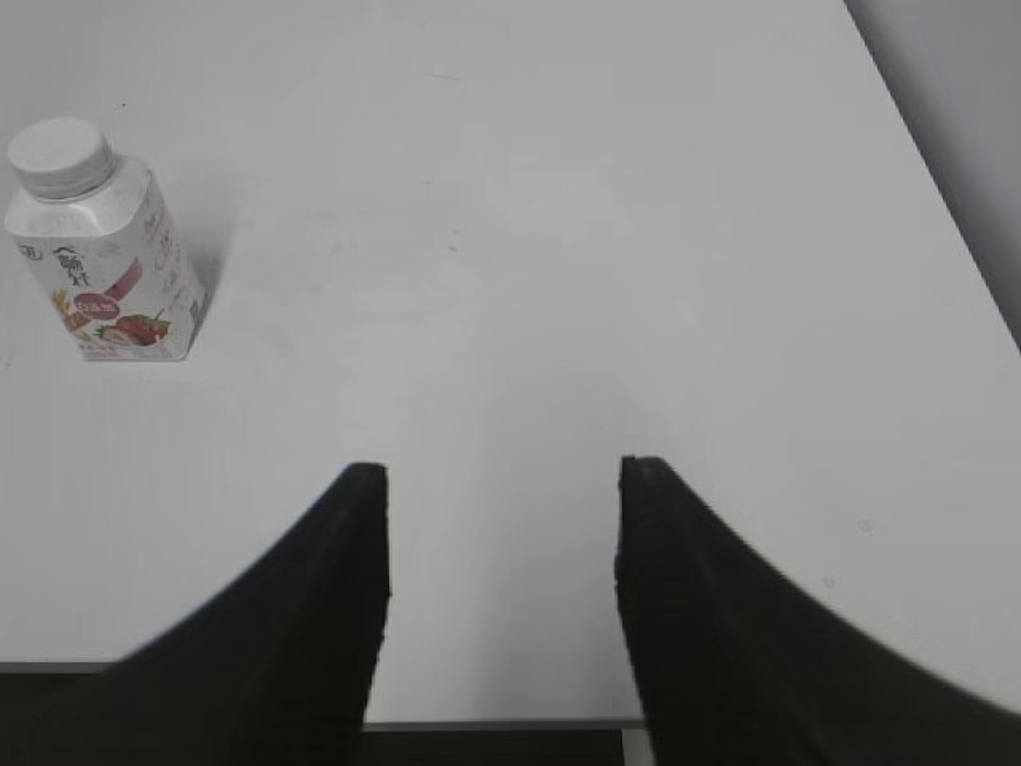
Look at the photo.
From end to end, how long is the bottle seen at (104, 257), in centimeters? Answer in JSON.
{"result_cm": 12.6}
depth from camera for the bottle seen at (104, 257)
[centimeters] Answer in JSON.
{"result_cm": 35.5}
